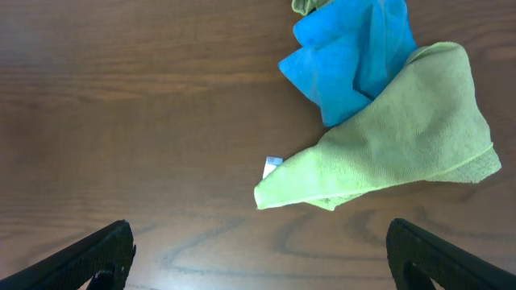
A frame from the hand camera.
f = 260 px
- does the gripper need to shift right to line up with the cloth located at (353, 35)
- yes
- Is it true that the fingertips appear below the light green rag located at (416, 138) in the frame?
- yes
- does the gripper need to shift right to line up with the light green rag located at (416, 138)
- yes
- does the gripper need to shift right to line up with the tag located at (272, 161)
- yes
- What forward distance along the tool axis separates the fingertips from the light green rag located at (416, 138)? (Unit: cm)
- 19.2cm
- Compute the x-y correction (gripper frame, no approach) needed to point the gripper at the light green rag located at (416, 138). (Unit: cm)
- right: 17.5cm, down: 4.2cm
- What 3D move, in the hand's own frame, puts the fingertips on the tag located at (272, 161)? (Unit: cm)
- right: 2.1cm, down: 8.9cm, forward: 22.5cm
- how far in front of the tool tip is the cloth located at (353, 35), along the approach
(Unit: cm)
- 26.7cm
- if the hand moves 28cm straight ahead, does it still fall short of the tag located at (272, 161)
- no
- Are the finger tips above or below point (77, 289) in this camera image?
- above
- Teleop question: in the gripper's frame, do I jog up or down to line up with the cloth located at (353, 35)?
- up
